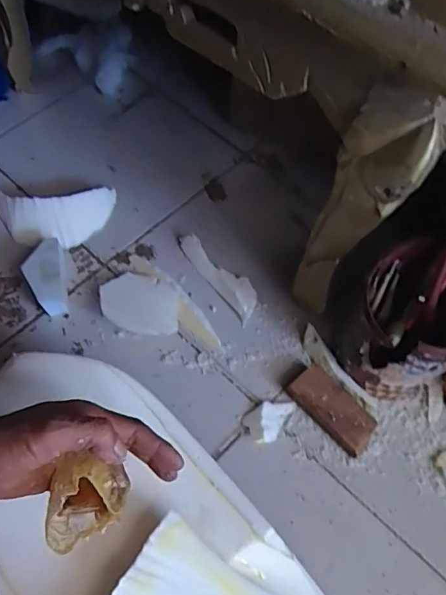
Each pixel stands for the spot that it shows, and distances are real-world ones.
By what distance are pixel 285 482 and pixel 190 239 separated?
0.350 meters

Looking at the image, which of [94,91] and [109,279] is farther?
[94,91]

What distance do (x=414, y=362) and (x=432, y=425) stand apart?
136 millimetres

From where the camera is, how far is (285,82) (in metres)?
0.499

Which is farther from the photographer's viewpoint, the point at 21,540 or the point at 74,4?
the point at 74,4

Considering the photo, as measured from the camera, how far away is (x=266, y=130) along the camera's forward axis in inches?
33.36

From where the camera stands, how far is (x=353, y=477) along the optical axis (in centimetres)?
61.5

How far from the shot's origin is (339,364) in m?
0.668

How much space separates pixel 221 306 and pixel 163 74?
0.419m

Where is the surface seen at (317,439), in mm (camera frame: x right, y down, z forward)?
(113, 178, 631)

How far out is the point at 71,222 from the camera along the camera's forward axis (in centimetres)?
71.7

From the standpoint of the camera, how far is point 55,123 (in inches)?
33.49

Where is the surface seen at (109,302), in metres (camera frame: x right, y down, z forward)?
(-0.150, 0.010, 0.653)

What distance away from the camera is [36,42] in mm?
876

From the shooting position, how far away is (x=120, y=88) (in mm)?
873

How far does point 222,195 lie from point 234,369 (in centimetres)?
28.1

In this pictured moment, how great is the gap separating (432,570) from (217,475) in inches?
11.42

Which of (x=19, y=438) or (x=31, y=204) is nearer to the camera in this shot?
(x=19, y=438)

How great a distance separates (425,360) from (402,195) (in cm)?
18.8

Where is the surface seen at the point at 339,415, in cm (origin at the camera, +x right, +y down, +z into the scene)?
(13.6, 14.5, 62.6)

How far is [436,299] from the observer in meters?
0.616

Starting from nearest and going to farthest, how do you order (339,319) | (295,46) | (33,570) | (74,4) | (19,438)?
(19,438) < (33,570) < (295,46) < (339,319) < (74,4)

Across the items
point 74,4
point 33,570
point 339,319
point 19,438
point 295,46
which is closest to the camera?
point 19,438
